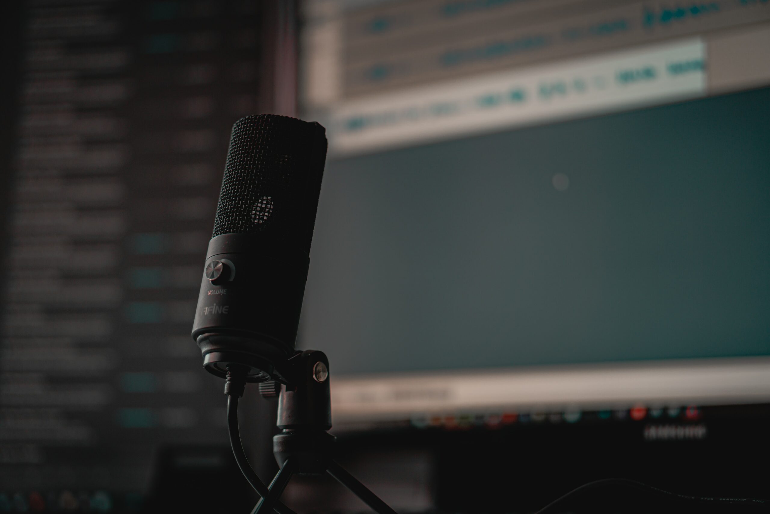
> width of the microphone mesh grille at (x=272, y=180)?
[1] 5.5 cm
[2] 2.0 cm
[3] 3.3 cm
1
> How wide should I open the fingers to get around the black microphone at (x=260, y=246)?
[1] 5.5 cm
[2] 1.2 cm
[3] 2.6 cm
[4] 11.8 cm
1
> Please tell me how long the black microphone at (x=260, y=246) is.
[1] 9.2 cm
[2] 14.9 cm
2
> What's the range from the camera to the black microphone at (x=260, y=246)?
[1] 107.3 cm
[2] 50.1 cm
2
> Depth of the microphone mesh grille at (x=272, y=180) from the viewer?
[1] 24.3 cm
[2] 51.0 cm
2
